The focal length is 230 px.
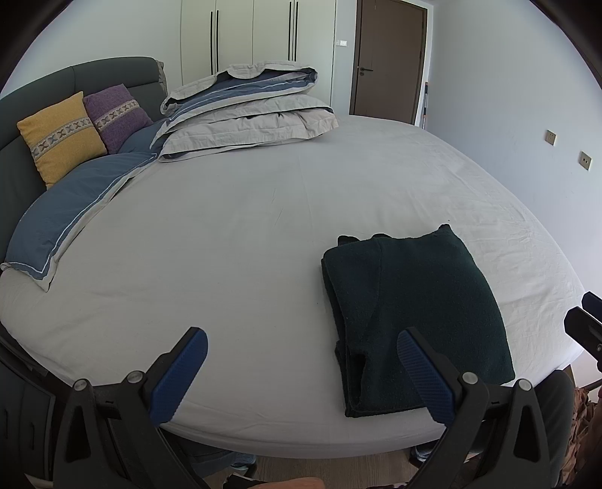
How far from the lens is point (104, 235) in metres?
0.395

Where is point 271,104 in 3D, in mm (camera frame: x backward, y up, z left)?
(-706, 561, 106)

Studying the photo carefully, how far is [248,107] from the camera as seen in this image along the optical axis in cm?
70.2

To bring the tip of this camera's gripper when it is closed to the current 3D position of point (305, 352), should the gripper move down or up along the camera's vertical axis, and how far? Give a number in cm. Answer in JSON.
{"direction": "down", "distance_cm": 7.2}

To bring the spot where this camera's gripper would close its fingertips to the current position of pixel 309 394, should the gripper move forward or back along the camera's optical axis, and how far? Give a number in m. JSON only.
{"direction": "forward", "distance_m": 0.080}

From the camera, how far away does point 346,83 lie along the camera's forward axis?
7.004ft

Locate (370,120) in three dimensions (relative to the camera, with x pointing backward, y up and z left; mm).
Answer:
(-1242, 878, -453)

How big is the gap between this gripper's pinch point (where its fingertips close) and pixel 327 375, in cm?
13.6

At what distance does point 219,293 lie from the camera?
0.985ft

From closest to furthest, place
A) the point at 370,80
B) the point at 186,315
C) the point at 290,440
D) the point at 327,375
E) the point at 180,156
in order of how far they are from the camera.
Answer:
1. the point at 290,440
2. the point at 327,375
3. the point at 186,315
4. the point at 180,156
5. the point at 370,80

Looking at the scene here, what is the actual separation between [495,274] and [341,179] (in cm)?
42.5

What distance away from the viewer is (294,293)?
0.307 meters

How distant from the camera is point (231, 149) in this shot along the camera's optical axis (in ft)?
2.413

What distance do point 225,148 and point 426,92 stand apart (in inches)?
117.22

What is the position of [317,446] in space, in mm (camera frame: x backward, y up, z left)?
(-170, -185, -17)

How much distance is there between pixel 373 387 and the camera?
19.0 cm

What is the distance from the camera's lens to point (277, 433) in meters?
0.178

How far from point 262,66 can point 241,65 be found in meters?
0.099

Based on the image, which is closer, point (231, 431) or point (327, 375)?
point (231, 431)

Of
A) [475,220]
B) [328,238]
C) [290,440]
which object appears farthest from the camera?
[475,220]

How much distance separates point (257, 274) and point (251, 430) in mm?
210

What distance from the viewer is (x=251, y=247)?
1.212ft

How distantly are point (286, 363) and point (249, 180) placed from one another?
1.493 ft

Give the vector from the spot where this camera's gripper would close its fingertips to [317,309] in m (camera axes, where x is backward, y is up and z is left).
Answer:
(-0.159, -0.030, -0.023)

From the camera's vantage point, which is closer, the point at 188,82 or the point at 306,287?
the point at 306,287

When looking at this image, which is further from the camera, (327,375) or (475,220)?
(475,220)

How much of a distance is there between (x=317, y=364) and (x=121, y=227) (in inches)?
19.82
